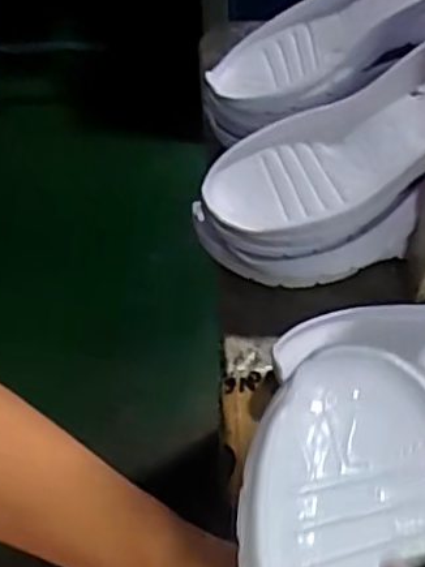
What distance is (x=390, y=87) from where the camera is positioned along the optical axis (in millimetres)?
534

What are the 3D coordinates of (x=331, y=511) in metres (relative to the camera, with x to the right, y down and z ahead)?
(0.043, 0.082, 0.263)

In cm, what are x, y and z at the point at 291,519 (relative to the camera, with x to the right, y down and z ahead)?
(2.8, 8.2, 25.6)

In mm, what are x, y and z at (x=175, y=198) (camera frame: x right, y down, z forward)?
(-83, -191, 1884)

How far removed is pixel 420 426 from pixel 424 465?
0.015 metres

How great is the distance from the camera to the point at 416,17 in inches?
22.96

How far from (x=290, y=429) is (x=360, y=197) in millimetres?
296

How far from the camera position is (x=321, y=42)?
673 millimetres

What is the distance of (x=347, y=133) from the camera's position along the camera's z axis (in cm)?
55.1

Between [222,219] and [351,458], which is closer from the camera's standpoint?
[351,458]

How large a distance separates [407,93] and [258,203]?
12.3cm

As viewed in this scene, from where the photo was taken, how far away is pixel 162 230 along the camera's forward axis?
6.379ft

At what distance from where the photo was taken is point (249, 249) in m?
0.554

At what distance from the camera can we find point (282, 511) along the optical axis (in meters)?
0.255

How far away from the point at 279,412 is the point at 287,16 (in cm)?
49.6

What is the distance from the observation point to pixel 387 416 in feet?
0.853

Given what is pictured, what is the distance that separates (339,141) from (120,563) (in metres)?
0.345

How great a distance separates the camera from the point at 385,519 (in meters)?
0.262

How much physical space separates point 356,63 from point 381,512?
1.415 ft
